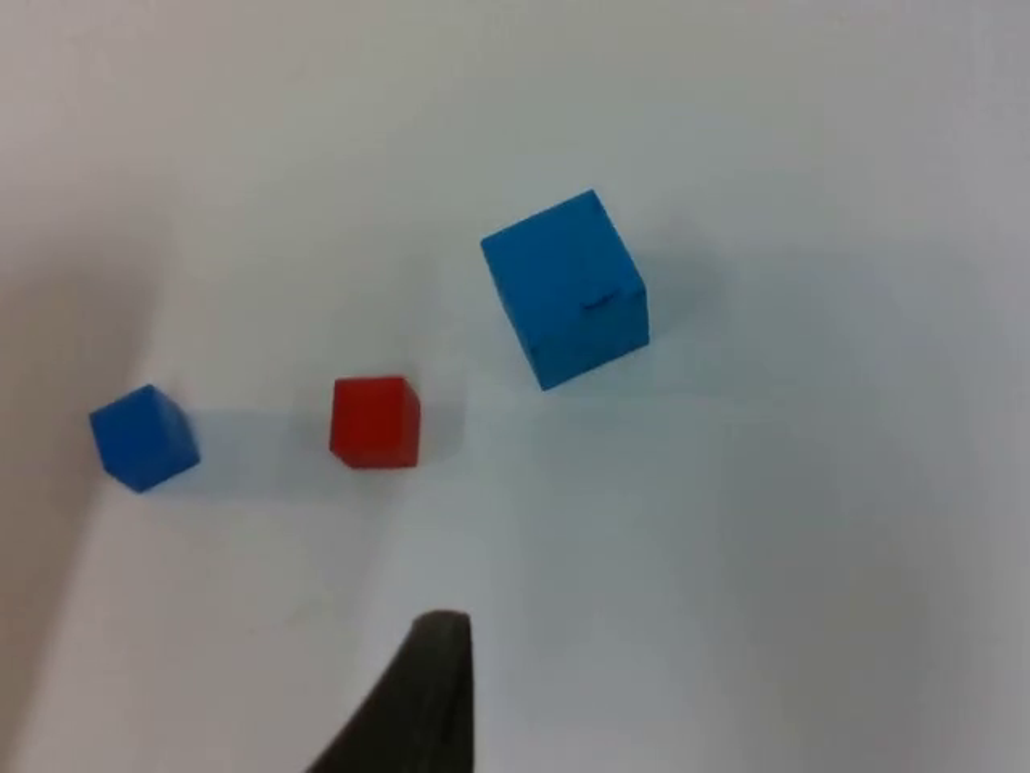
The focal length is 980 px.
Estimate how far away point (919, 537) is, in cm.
36.3
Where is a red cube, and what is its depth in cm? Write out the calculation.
Position in the image: (374, 422)
Opposite edges: (330, 422), (420, 422)
Size in the image = 420 - 330 = 90 px
Real size: about 3.7 cm
Depth = focal length * real size / size in the image = 980 * 3.7 / 90 = 40.3 cm
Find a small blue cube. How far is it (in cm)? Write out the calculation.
Position in the image: (147, 440)
Opposite edges: (101, 461), (187, 416)
Size in the image = sqrt((187 - 101)^2 + (461 - 416)^2) = 97 px
Real size: about 4.1 cm
Depth = focal length * real size / size in the image = 980 * 4.1 / 97 = 41.4 cm
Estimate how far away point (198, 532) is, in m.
0.408
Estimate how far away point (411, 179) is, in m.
0.463
